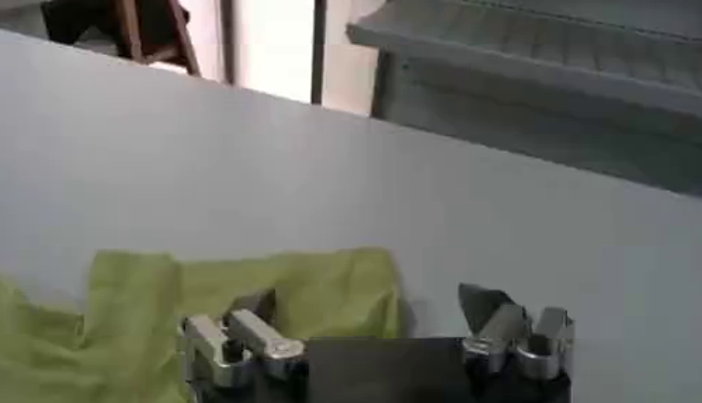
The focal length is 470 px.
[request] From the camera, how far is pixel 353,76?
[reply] 58.0 in.
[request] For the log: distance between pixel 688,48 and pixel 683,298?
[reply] 38.0 in.
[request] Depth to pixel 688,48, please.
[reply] 37.9 in.
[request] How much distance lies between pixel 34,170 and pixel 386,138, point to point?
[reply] 9.7 in.
